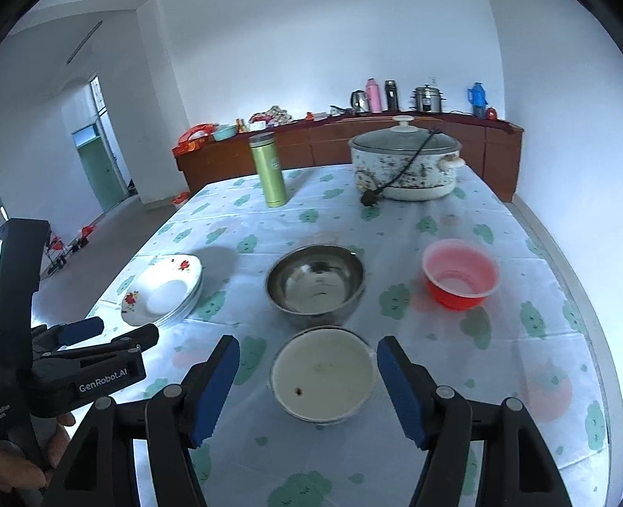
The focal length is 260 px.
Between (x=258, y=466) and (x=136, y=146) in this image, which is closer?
(x=258, y=466)

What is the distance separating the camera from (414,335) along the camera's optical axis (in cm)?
28.8

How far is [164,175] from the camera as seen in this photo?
327.5 cm

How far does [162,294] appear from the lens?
420 mm

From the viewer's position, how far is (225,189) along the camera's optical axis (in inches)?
33.85

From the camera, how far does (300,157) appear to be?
237.5 cm

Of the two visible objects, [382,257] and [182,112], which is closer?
[382,257]

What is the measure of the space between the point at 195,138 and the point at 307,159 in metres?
1.301

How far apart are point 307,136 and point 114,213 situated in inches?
185.85

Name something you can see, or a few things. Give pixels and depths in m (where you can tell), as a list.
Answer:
- brown sideboard [346, 152]
- steel bowl [316, 280]: 0.356 m
- red bowl [460, 273]: 0.345 m
- white bowl [323, 376]: 0.268 m
- plate [162, 288]: 0.431 m

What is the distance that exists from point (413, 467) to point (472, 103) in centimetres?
287.3

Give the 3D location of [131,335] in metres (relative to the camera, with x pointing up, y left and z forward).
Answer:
(-0.060, 0.138, 0.153)

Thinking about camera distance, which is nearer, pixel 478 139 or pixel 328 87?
pixel 478 139

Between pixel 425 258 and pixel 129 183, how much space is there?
6.969 metres

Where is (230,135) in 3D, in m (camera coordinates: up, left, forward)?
(1.305, 0.870, 2.509)

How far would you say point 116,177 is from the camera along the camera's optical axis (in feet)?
15.681

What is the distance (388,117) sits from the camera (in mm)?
1958

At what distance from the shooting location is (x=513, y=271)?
333mm
